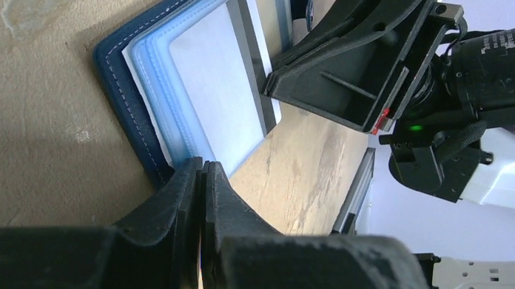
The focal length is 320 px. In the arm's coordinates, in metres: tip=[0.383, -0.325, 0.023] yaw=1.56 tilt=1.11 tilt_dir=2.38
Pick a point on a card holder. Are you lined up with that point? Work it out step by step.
Card holder: pixel (116, 75)
Going straight down, the gripper lands at: (182, 161)
Gap right in the image ~ -0.043 m
Gap up in the image ~ 0.043 m
Image right, in the arm's axes = (cos(yaw), sin(yaw)) = (cos(1.56), sin(1.56)) = (0.011, 1.000)
Image up, in the arm's axes = (-sin(yaw), cos(yaw)) = (-1.000, 0.011)
Move = gap right * image right + gap up * image up = -0.043 * (0.011, 1.000) + 0.043 * (-1.000, 0.011) = (-0.043, -0.043) m
Target = tip + move = (0.383, -0.325) + (-0.043, -0.043) = (0.340, -0.368) m
Distance to move = sqrt((-0.043)**2 + (-0.043)**2) = 0.061 m
Lined up (within 0.02 m)? 0.061 >= 0.02, so no
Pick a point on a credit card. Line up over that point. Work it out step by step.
Credit card: pixel (220, 82)
Going straight down, the gripper lands at: (182, 161)
Gap right in the image ~ 0.010 m
Gap up in the image ~ 0.039 m
Image right, in the arm's axes = (cos(yaw), sin(yaw)) = (cos(1.56), sin(1.56)) = (0.011, 1.000)
Image up, in the arm's axes = (-sin(yaw), cos(yaw)) = (-1.000, 0.011)
Move = gap right * image right + gap up * image up = 0.010 * (0.011, 1.000) + 0.039 * (-1.000, 0.011) = (-0.039, 0.010) m
Target = tip + move = (0.383, -0.325) + (-0.039, 0.010) = (0.344, -0.315) m
Distance to move = sqrt((-0.039)**2 + 0.010**2) = 0.040 m
Already lined up (within 0.02 m)? 0.040 >= 0.02, so no
